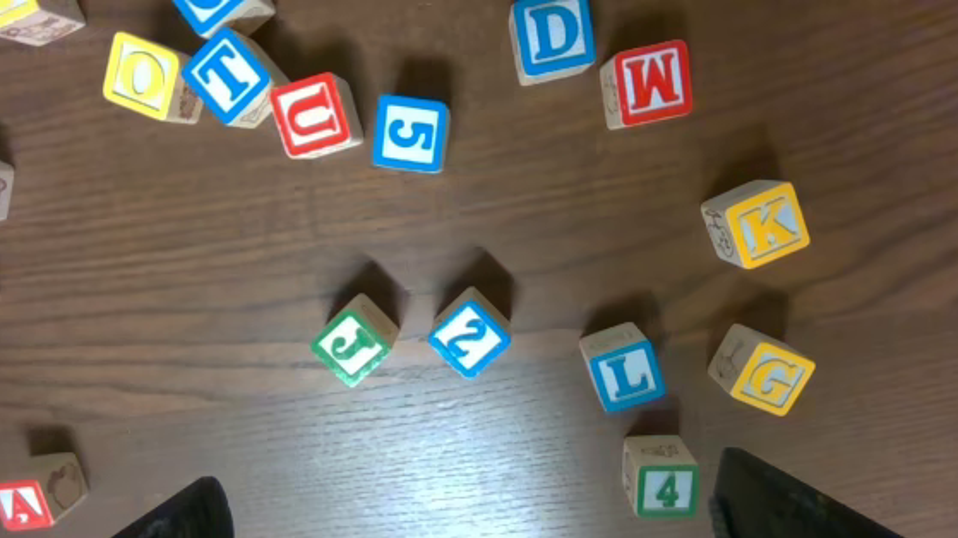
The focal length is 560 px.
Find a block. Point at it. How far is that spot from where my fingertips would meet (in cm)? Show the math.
Where the fingertips would meet: pixel (452, 509), depth ≈ 9.5 cm
Block: pixel (754, 221), depth ≈ 24.3 cm
Forward = object depth - fingertip depth = 24.3 - 9.5 = 14.8 cm
Right of the fingertips ≈ 13.3 cm
Down from the fingertips ≈ -7.2 cm
Total distance = √(forward² + right² + down²) = √(14.8² + 13.3² + (-7.2)²) = 21.2 cm
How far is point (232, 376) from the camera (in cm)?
30.9
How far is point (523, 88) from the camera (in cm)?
26.4
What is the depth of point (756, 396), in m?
0.264
